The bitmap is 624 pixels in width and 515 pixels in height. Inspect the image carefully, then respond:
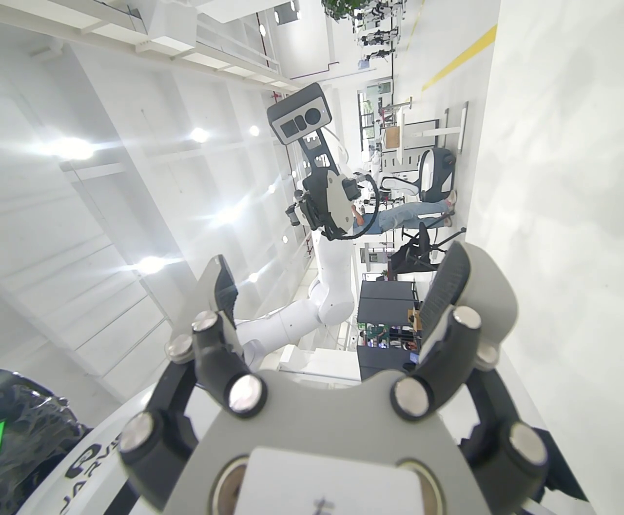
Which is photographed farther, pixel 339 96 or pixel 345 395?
pixel 339 96

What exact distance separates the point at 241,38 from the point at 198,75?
169.7 centimetres

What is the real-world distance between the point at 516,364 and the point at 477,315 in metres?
0.32

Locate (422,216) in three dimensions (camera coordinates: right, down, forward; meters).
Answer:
(1.125, -0.294, 2.643)

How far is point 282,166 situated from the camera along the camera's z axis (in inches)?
257.44

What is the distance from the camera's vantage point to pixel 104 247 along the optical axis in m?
3.31

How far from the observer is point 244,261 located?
18.002 ft

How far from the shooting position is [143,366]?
3.83 meters

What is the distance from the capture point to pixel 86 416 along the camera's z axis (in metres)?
3.08

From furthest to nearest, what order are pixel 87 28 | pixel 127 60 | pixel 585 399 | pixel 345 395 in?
pixel 127 60 → pixel 87 28 → pixel 585 399 → pixel 345 395

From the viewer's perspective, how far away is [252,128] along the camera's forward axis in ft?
18.37

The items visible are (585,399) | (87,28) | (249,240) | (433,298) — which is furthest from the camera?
(249,240)

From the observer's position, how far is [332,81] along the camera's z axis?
6.03m

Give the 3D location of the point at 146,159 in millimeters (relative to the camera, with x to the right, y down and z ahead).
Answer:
(-3185, -1397, 3738)

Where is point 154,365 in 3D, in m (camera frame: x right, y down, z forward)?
(-3.252, 2.294, 4.010)

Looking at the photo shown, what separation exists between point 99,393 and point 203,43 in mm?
6404

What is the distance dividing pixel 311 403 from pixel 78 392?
507.1 cm

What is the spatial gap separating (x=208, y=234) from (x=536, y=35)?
5.30 meters

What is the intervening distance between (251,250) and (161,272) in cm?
191.7

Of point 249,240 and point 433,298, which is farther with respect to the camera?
point 249,240

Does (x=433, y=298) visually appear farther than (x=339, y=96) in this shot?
No

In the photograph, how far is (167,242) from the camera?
13.366 feet

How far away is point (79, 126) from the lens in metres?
3.07
